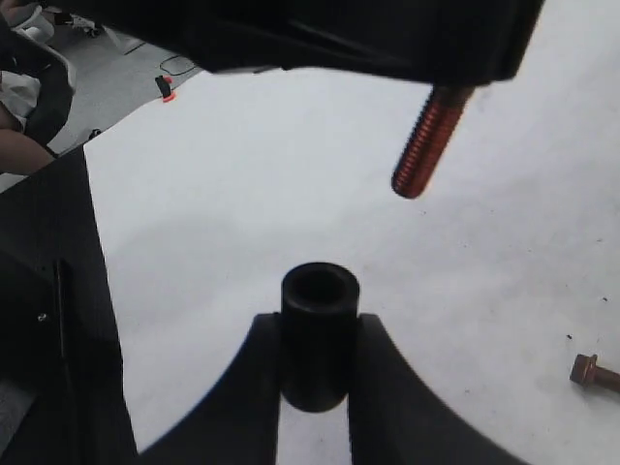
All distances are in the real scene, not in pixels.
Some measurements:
Question: Compute the norm of the vector from the spot at 40,47 to the spot at 594,77. Round it. Reply in plain English.
Answer: It comes to 186 cm.

Question: Can you tell how far the spot at 40,47 is from the camera? Round it. Reply in plain English.
Answer: Depth: 172 cm.

Question: distance from camera to the spot at 397,81? Round it. Reply in plain English.
Answer: Estimated at 48 cm.

Question: Along the viewing direction, how far away is the sleeve located at 320,292? Round it. Reply in plain English.
Answer: Its depth is about 11 cm.

Question: Could you figure out which of the spot at 161,163 and the spot at 594,77 is farther away? Reply in plain English.
Answer: That would be the spot at 161,163.

Question: Give me the range from the camera to the spot at 51,206. Round it. Reply in plain English.
Answer: Roughly 58 cm from the viewpoint.

Question: From where this photo was taken, how far away is the spot at 210,116? Round it. Reply in plain English.
Answer: Roughly 57 cm from the viewpoint.

Question: Determine the distance from the spot at 51,206 to the sleeve located at 320,292. Round it. Reply in plain English.
Answer: The distance is about 57 cm.

